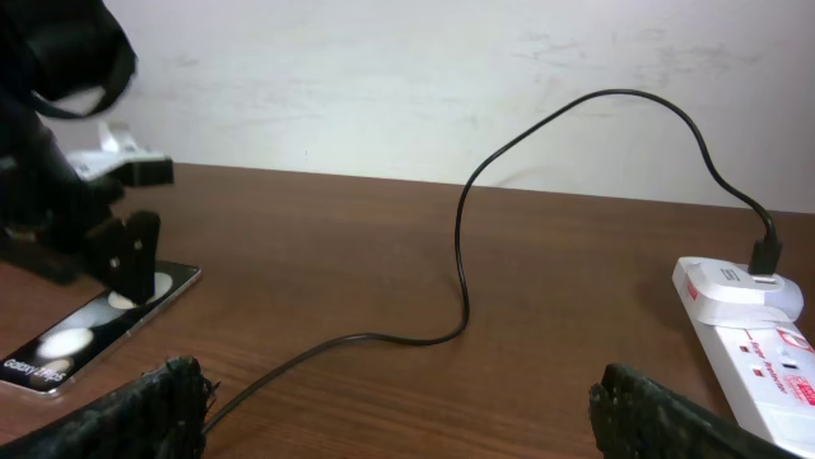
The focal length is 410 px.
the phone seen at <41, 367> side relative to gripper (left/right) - Left.
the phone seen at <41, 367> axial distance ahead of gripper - 17.0 cm.
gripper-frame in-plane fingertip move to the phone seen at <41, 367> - 28.3 cm left, then 16.0 cm down.
